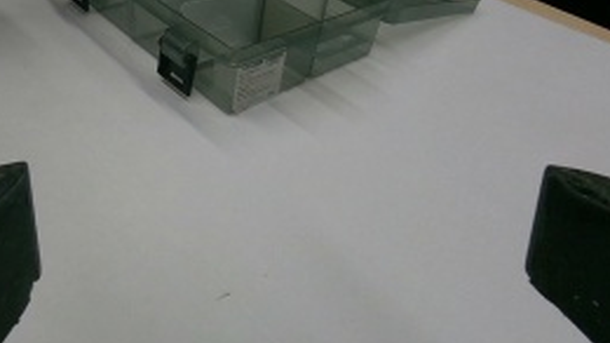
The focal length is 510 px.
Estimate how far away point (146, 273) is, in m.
0.20
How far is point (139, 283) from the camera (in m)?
0.19
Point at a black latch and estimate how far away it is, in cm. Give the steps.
Position in the image: (179, 50)
Edge pixels: (177, 34), (177, 90)
Size in pixels = 90 - 34 = 56 px
Actual size: about 3.1 cm
Distance from the camera = focal length * actual size / size in pixels = 510 * 3.1 / 56 = 28.2 cm
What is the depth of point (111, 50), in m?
0.32
